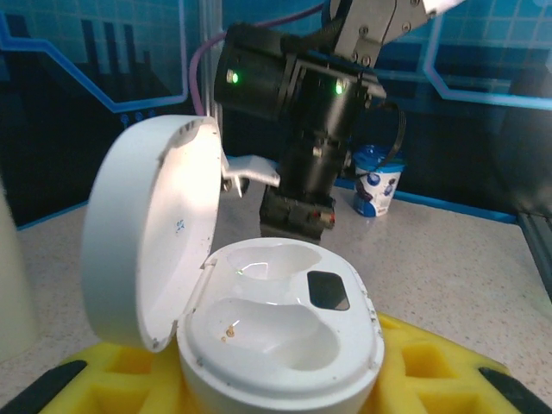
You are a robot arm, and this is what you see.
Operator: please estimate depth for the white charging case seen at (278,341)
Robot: roughly 5.8 centimetres
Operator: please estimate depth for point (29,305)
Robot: roughly 30.6 centimetres
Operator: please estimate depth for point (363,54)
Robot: roughly 25.1 centimetres
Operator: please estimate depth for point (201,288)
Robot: roughly 7.0 centimetres
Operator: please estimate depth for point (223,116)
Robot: roughly 89.3 centimetres
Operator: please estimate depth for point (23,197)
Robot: roughly 52.8 centimetres
